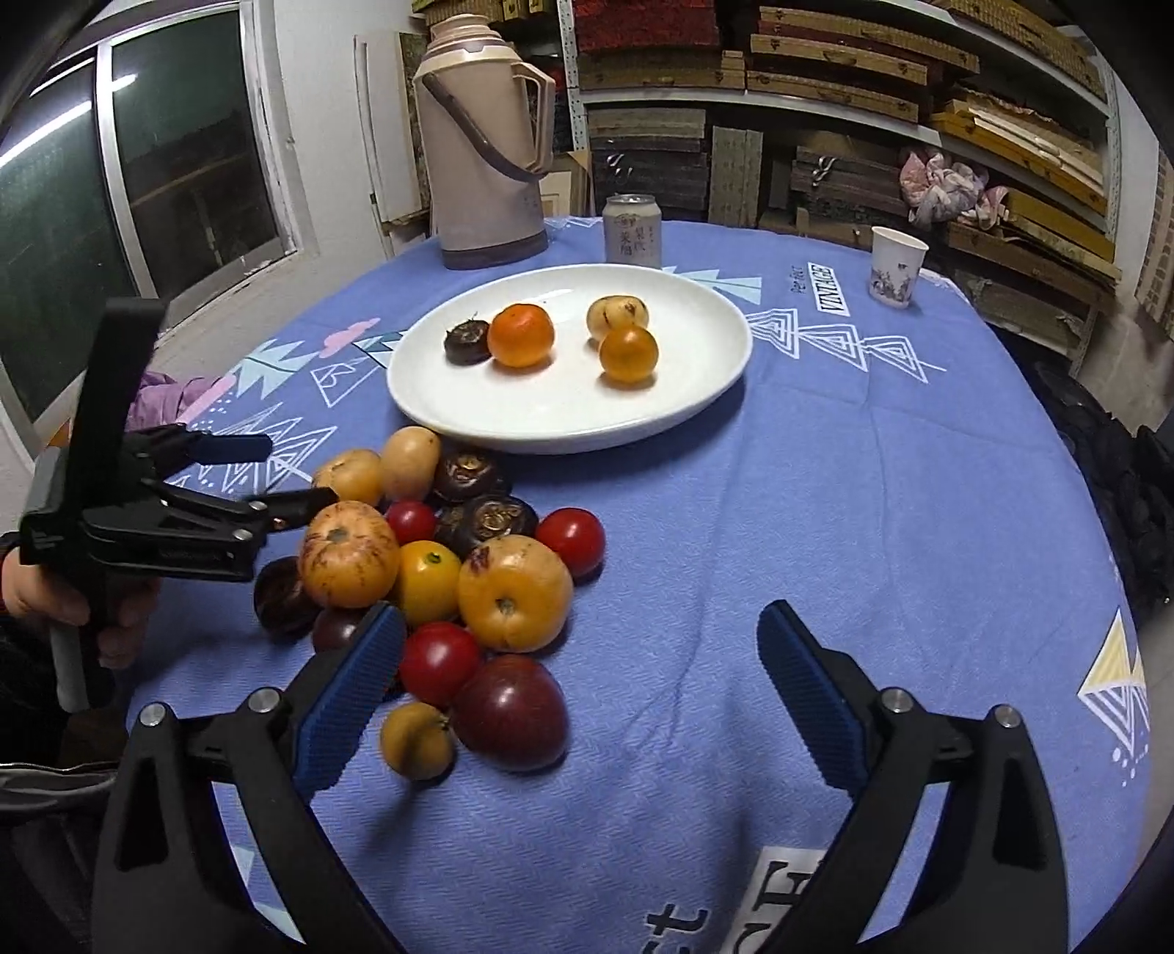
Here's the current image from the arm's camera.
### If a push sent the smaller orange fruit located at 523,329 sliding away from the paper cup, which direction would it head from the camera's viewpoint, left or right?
left

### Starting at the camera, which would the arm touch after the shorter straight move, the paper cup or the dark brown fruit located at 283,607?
the dark brown fruit

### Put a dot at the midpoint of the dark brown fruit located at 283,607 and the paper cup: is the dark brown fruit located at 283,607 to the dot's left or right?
left

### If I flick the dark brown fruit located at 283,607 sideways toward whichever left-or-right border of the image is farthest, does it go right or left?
right

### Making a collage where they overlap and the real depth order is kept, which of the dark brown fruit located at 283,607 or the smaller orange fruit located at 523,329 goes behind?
the smaller orange fruit

